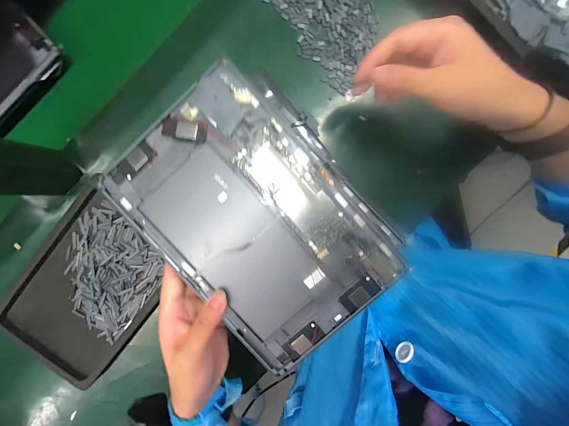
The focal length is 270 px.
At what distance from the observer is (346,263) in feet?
0.832

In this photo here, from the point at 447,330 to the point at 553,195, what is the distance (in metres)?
0.187

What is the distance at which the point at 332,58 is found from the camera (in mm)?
335

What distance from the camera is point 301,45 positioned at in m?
0.334

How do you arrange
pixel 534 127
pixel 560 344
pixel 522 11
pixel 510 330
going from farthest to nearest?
1. pixel 522 11
2. pixel 534 127
3. pixel 510 330
4. pixel 560 344

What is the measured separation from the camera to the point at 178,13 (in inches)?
13.90

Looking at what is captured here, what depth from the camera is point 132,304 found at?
1.144 ft

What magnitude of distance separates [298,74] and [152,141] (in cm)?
19.9

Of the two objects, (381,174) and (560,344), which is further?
(381,174)

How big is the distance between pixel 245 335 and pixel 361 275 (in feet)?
0.411

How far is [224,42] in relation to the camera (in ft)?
1.086

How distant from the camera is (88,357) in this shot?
0.378m

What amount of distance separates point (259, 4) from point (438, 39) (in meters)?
0.227

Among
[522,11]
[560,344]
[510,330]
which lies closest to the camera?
[560,344]

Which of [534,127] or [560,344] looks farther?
[534,127]

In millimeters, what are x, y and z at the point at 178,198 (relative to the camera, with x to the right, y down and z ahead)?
(-101, -13, 257)

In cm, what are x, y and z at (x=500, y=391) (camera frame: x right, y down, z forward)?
(14.5, 12.0, 18.1)

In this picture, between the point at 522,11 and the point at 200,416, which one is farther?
the point at 522,11

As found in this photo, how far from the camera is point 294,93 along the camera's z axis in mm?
339

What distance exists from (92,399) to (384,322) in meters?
0.480

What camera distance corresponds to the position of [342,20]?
0.327 metres

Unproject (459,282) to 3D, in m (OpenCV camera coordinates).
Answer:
(0.175, 0.069, 0.269)
